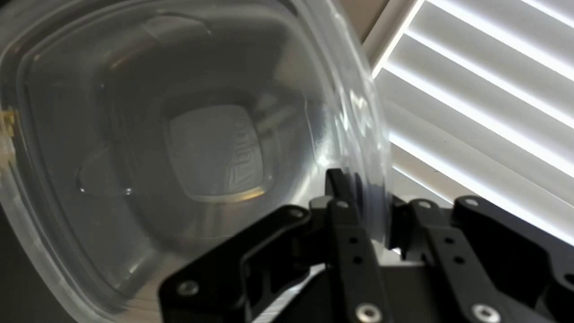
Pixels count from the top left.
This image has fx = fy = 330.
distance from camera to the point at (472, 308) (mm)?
About 70 millimeters.
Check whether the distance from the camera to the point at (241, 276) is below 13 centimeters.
Yes.
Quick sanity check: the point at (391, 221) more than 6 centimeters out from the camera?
Yes.
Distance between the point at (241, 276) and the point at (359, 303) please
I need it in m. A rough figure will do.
About 0.03 meters.
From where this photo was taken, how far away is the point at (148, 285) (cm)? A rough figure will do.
About 22 centimeters.
